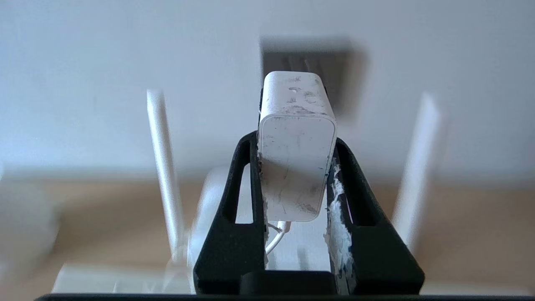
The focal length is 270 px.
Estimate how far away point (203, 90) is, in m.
0.315
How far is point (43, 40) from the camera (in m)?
0.283
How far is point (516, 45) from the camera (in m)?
0.277
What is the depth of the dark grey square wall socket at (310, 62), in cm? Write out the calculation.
Physical span ≈ 12.4 cm
Opposite edges: (262, 38), (360, 88)
Span in the image = √((360 − 262)² + (88 − 38)²) = 110 px
Distance = focal length × physical span / span in the image = 270 × 12.4 / 110 = 30.4 cm
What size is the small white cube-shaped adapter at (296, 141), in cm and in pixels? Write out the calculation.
Physical span ≈ 7.3 cm
Opposite edges: (295, 220), (298, 71)
Span in the image = √((298 − 295)² + (220 − 71)²) = 149 px
